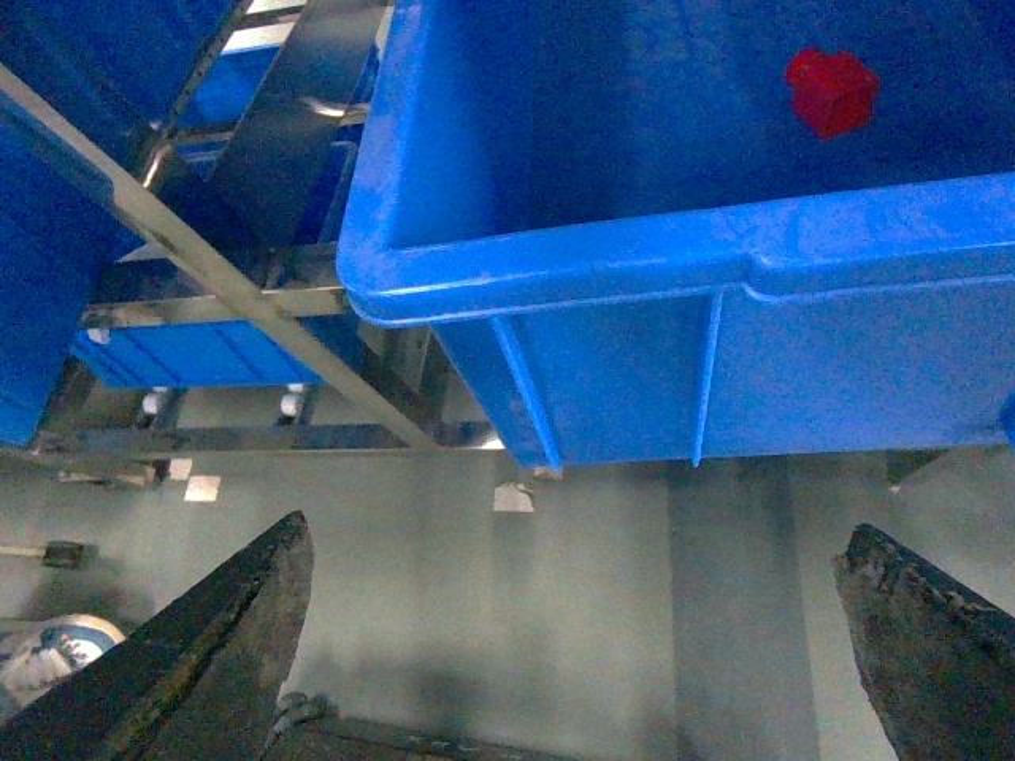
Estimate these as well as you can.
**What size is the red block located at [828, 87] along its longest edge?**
Estimated 2.4 inches.

